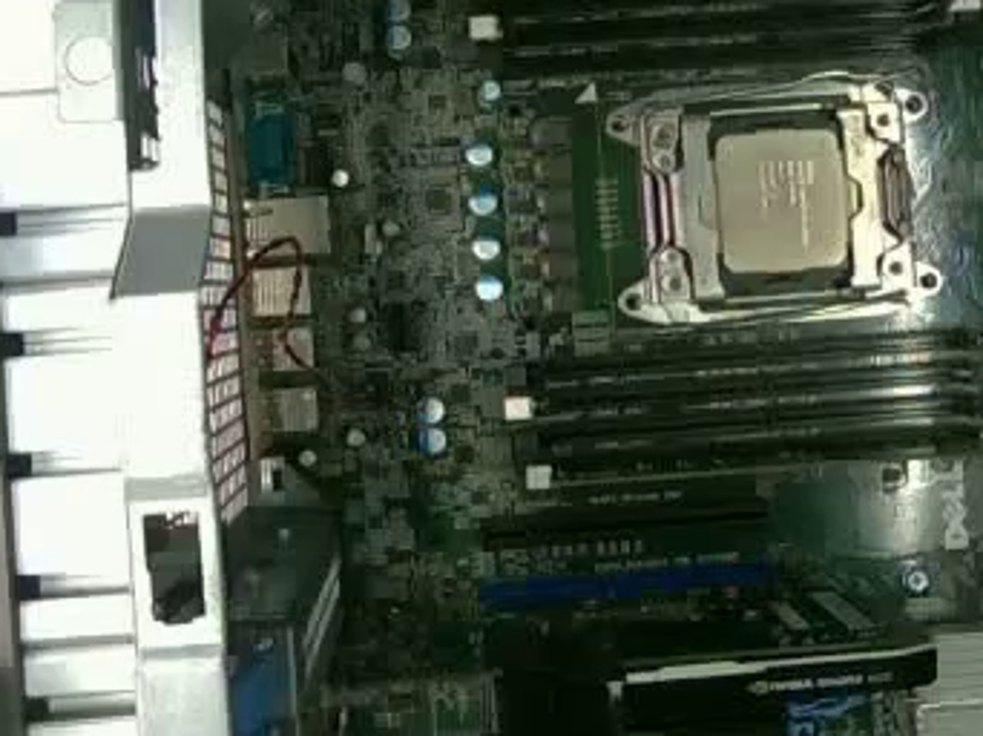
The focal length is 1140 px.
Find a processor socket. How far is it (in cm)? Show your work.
Location: (777, 199)
Edge pixels: (641, 209), (911, 191)
Apparent span = √((911 − 641)² + (209 − 191)²) = 271 px
Actual span ≈ 8.5 cm
Depth = focal length × actual span / apparent span = 1140 × 8.5 / 271 = 35.8 cm
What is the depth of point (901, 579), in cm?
35.6
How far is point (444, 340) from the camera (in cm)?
35.6
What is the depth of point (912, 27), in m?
0.359
